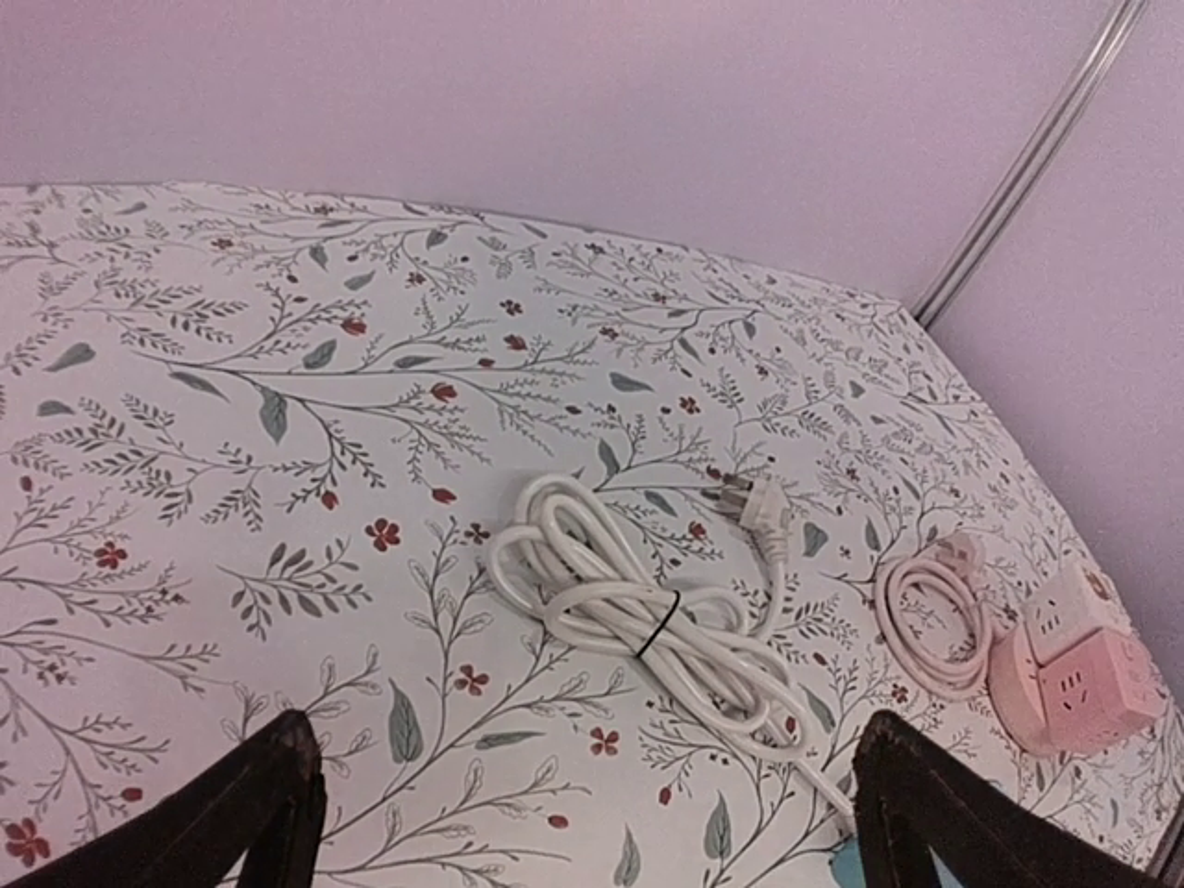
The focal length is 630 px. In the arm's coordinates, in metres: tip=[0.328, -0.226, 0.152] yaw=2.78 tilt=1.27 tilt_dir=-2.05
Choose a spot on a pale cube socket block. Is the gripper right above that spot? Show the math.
Pale cube socket block: pixel (1075, 602)
Where the gripper would land: (437, 861)
Gap right in the picture ≈ 0.376 m
Gap up in the picture ≈ 0.129 m
Picture right, in the arm's axes = (cos(yaw), sin(yaw)) = (cos(2.78), sin(2.78)) = (-0.935, 0.354)
Picture up, in the arm's axes = (-sin(yaw), cos(yaw)) = (-0.354, -0.935)
Move = gap right × picture right + gap up × picture up = 0.376 × (-0.935, 0.354) + 0.129 × (-0.354, -0.935) = (-0.397, 0.012) m
Goal = tip + move = (0.328, -0.226) + (-0.397, 0.012) = (-0.069, -0.214) m
Distance to move = √((-0.397)² + 0.012²) = 0.397 m
Lined up (within 0.02 m)? 0.397 ≥ 0.02, so no
